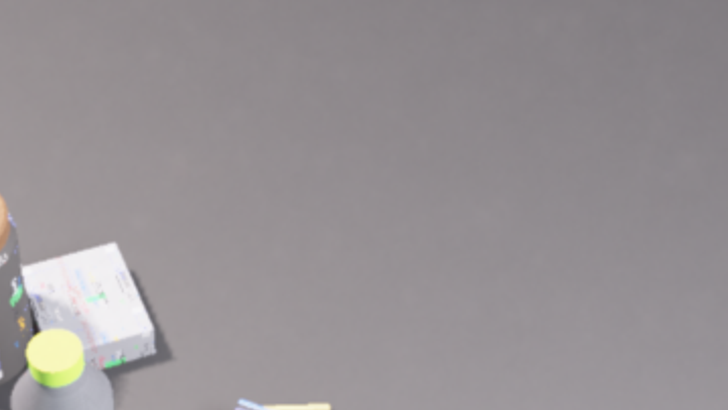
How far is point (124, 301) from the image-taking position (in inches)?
34.02

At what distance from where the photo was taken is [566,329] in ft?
3.01

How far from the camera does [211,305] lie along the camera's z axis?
90.4 centimetres

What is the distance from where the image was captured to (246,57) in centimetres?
110.7

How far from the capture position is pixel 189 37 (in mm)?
1121

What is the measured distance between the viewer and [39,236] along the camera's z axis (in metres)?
0.94
